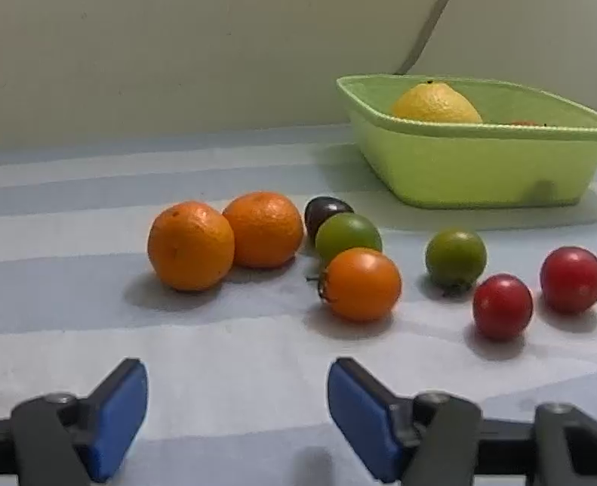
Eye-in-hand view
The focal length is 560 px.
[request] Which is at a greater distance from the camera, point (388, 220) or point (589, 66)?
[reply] point (589, 66)
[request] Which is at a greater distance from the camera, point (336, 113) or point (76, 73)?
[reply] point (336, 113)
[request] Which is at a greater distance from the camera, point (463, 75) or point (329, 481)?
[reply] point (463, 75)
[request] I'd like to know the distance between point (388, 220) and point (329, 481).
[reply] 182 mm
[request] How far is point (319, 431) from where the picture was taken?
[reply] 173 mm
